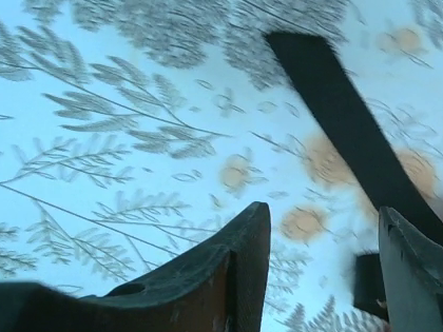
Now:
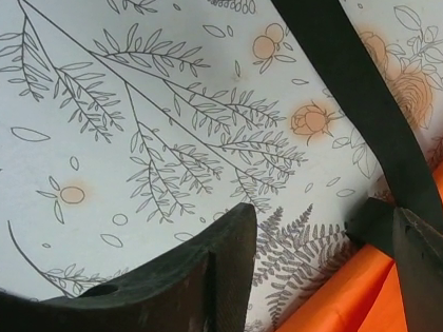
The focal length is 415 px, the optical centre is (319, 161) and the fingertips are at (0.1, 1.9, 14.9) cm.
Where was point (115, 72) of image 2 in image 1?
[115, 229]
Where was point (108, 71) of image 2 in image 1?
[109, 230]
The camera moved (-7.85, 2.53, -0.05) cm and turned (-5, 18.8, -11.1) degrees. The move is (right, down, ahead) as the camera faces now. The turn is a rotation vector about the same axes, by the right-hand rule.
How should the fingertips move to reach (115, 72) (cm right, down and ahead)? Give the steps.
Same point in image 1: (115, 229)
Lens distortion: small
Corrected for the turn = (115, 229) rotated by (5, -18.8, 11.1) degrees = (-102, 139)
Parallax in x = -102 - 115 = -217 px
Pixels from centre = -102 - 319 = -421 px
Depth = (focal length * move right - pixels from centre * move ahead) / parallax = (415 * (-7.85) - (-421) * (-0.05)) / (-217) = (-3257.75 - 21.05) / (-217) = -3278.8 / (-217) = 15.1 cm
Right of the camera = (x - centre x) * depth / focal length = (115 - 319) * 15.1 / 415 = -7.4 cm
Down from the camera = (y - centre y) * depth / focal length = (72 - 161) * 15.1 / 415 = -3.2 cm
From the fingertips = (right, down, depth) - fingertips = (-7.4, -3.2, 15.1) - (0.1, 1.9, 14.9) = (-7.5, -5.1, 0.2) cm
Between the fingers? no
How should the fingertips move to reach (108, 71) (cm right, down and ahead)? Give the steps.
Same point in image 1: (109, 230)
Lens distortion: small
Corrected for the turn = (109, 230) rotated by (5, -18.8, 11.1) degrees = (-111, 139)
Parallax in x = -111 - 108 = -219 px
Pixels from centre = -111 - 319 = -430 px
Depth = (focal length * move right - pixels from centre * move ahead) / parallax = (415 * (-7.85) - (-430) * (-0.05)) / (-219) = (-3257.75 - 21.5) / (-219) = -3279.25 / (-219) = 15.0 cm
Right of the camera = (x - centre x) * depth / focal length = (108 - 319) * 15.0 / 415 = -7.6 cm
Down from the camera = (y - centre y) * depth / focal length = (71 - 161) * 15.0 / 415 = -3.3 cm
From the fingertips = (right, down, depth) - fingertips = (-7.6, -3.3, 15.0) - (0.1, 1.9, 14.9) = (-7.7, -5.2, 0.1) cm
Between the fingers? no
